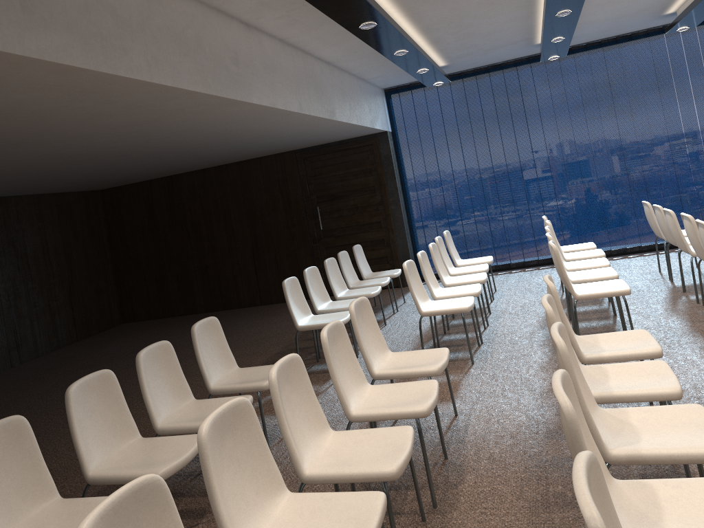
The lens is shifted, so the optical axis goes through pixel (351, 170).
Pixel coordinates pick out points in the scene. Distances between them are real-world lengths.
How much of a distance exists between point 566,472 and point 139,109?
353cm

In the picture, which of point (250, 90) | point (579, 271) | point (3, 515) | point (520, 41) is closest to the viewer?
point (3, 515)

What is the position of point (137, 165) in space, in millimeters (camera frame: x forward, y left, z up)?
(8001, 2844, 74)

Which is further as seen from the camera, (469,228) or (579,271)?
(469,228)

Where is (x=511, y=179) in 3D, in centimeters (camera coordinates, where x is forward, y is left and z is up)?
(914, -243, -12)

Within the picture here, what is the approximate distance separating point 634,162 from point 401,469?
7427 mm

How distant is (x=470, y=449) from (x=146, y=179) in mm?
8249

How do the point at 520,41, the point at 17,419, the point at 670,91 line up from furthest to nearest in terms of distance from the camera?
the point at 670,91 → the point at 520,41 → the point at 17,419

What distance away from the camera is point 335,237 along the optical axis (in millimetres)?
9757

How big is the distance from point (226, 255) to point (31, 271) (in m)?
2.96

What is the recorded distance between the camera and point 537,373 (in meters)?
4.58

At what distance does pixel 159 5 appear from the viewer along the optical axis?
382cm

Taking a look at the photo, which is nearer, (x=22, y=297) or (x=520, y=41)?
(x=520, y=41)

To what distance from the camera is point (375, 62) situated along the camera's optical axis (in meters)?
7.57

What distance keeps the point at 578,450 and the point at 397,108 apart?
8134 mm

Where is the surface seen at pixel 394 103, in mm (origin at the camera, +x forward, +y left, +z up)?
(9657, -689, 1082)

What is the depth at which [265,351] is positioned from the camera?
22.4ft

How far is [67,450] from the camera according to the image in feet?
15.6

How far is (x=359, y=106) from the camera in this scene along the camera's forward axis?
8133 mm

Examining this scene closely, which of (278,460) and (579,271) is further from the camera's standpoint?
(579,271)

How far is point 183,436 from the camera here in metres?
3.23

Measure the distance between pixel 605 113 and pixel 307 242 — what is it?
4.97m

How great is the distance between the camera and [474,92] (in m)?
9.30
